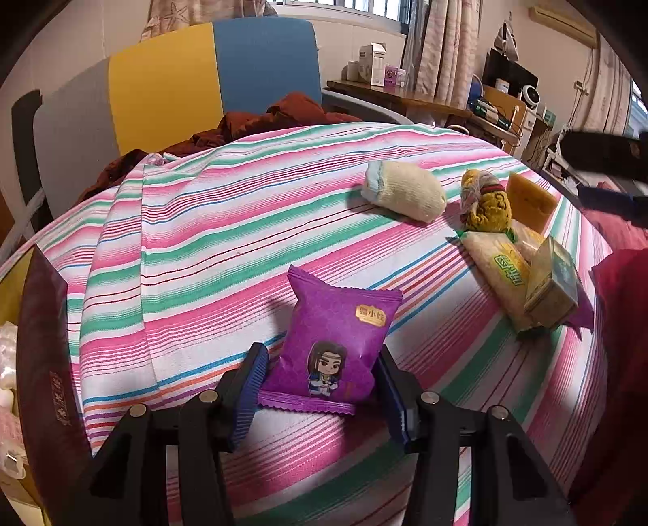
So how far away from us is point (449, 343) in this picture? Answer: 13.2 cm
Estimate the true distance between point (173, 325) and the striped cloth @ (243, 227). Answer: 9.4 cm
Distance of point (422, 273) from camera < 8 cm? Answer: no
